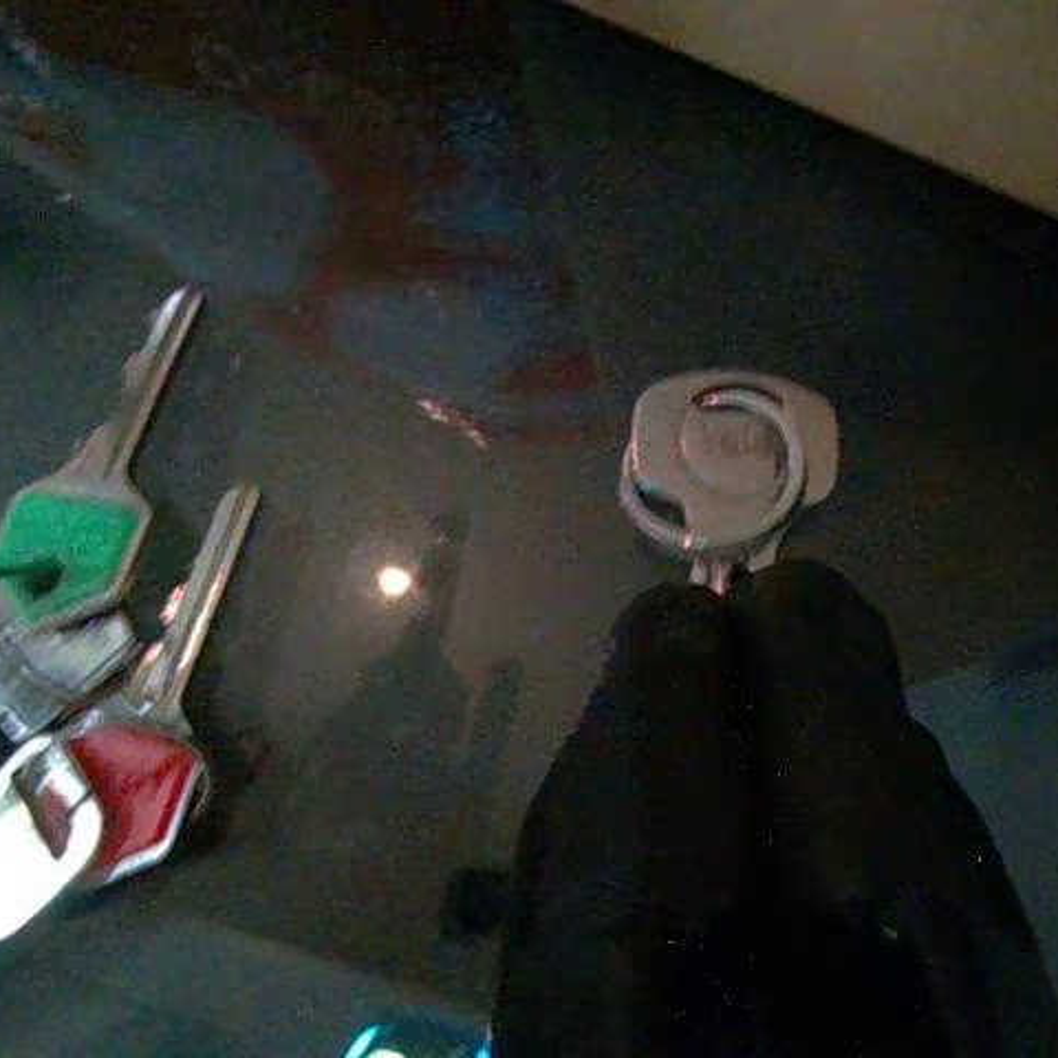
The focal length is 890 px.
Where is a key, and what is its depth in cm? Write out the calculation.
Position in the image: (80, 523)
Edges: (35, 624), (163, 303)
Span in the image = sqrt((163 - 35)^2 + (624 - 303)^2) = 346 px
Physical span ≈ 5.3 cm
Depth = focal length * physical span / span in the image = 890 * 5.3 / 346 = 13.6 cm
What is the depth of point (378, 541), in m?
0.129
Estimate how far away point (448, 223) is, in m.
0.143
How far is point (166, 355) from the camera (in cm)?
13.8
